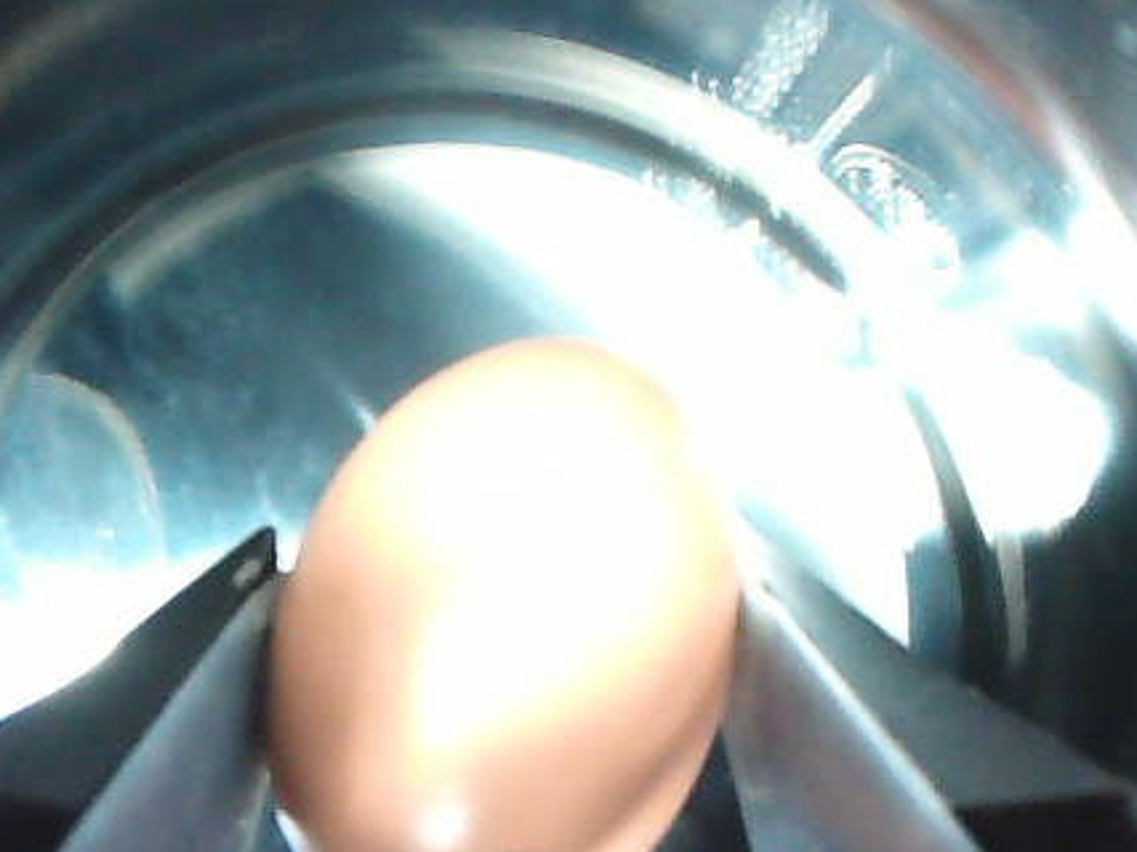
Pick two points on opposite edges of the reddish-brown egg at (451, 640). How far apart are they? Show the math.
Physical size ~ 4.4 cm
Edges: (272, 640), (736, 640)
Size in pixels = 736 - 272 = 464 px
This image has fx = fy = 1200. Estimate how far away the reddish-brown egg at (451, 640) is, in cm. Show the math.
Distance = focal length * physical size / size in pixels = 1200 * 4.4 / 464 = 11.4 cm
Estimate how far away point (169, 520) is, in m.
0.158
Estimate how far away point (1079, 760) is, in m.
0.093
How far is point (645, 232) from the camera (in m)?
0.166
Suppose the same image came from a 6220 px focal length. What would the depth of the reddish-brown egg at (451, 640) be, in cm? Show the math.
Distance = focal length * physical size / size in pixels = 6220 * 4.4 / 464 = 59.0 cm
